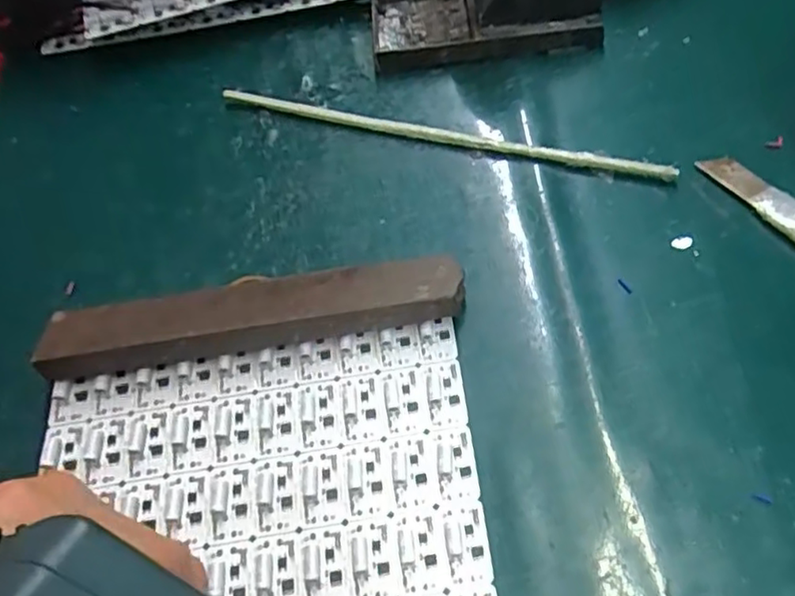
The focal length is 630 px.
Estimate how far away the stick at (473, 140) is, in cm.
37.8
